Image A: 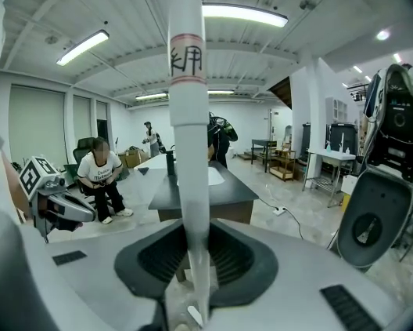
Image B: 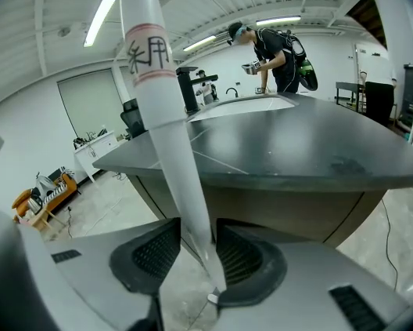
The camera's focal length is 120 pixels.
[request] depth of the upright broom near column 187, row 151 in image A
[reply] Looks like 7 cm.
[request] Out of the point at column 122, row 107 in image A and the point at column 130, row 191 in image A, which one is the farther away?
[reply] Farther: the point at column 122, row 107 in image A
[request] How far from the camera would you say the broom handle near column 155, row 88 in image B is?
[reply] The broom handle near column 155, row 88 in image B sits about 5 cm away.
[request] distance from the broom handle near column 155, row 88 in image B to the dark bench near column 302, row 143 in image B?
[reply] Roughly 10 cm in a straight line.
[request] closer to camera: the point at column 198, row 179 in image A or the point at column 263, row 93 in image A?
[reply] Pretty sure it's the point at column 198, row 179 in image A.
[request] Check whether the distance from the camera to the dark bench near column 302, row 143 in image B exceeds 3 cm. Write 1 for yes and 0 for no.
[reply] 1
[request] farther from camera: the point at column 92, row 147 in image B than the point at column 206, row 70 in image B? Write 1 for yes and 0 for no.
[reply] 0
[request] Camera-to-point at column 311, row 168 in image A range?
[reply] 184 cm, roughly.
